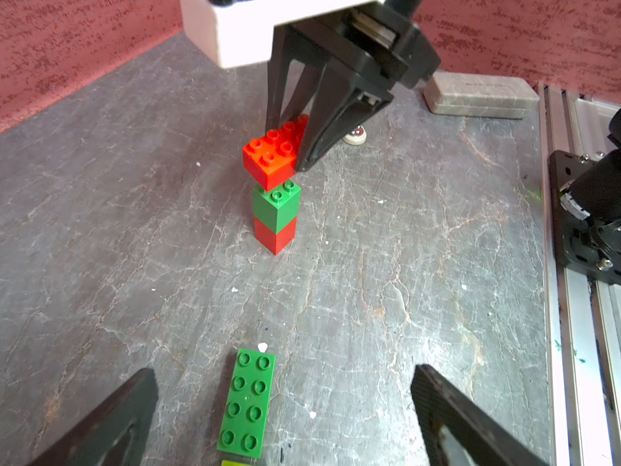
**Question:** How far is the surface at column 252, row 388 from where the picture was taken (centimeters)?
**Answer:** ~19.9 centimeters.

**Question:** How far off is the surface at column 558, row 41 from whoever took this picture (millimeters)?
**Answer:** ~509 millimeters.

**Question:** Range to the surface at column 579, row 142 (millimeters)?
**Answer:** ~462 millimeters.

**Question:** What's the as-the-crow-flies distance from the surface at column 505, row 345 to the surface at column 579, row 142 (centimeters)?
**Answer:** ~39.2 centimeters.

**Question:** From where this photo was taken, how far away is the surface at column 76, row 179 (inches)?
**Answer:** ~12.0 inches.

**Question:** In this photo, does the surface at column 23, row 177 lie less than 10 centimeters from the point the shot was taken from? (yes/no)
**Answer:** No.

